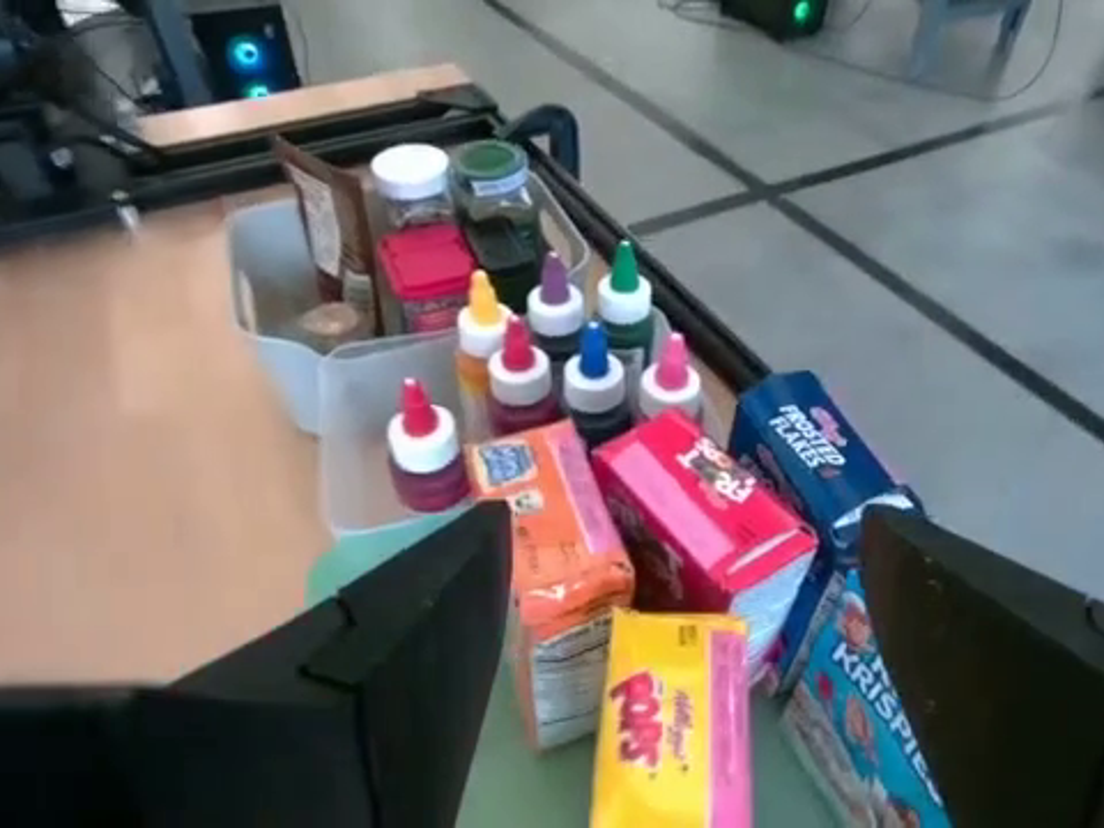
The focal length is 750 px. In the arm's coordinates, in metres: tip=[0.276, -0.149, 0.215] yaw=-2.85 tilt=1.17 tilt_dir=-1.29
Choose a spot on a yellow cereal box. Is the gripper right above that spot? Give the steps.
Yellow cereal box: pixel (675, 769)
Where the gripper would land: (658, 803)
Gap right in the picture ≈ 0.005 m
Gap up in the picture ≈ 0.008 m
Picture right, in the arm's axes = (cos(yaw), sin(yaw)) = (cos(-2.85), sin(-2.85)) = (-0.958, -0.287)
Picture up, in the arm's axes = (-sin(yaw), cos(yaw)) = (0.287, -0.958)
Move = gap right × picture right + gap up × picture up = 0.005 × (-0.958, -0.287) + 0.008 × (0.287, -0.958) = (-0.002, -0.009) m
Goal = tip + move = (0.276, -0.149) + (-0.002, -0.009) = (0.274, -0.158) m
Length of the move = √((-0.002)² + (-0.009)²) = 0.009 m
Lined up (within 0.02 m)? 0.009 < 0.02, so yes
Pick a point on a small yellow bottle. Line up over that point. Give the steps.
Small yellow bottle: pixel (484, 313)
Where the gripper would land: (658, 803)
Gap right in the picture ≈ -0.074 m
Gap up in the picture ≈ 0.222 m
Picture right, in the arm's axes = (cos(yaw), sin(yaw)) = (cos(-2.85), sin(-2.85)) = (-0.958, -0.287)
Picture up, in the arm's axes = (-sin(yaw), cos(yaw)) = (0.287, -0.958)
Move = gap right × picture right + gap up × picture up = -0.074 × (-0.958, -0.287) + 0.222 × (0.287, -0.958) = (0.135, -0.191) m
Goal = tip + move = (0.276, -0.149) + (0.135, -0.191) = (0.411, -0.340) m
Length of the move = √(0.135² + (-0.191)²) = 0.234 m
Lined up already (within 0.02 m)? 0.234 ≥ 0.02, so no
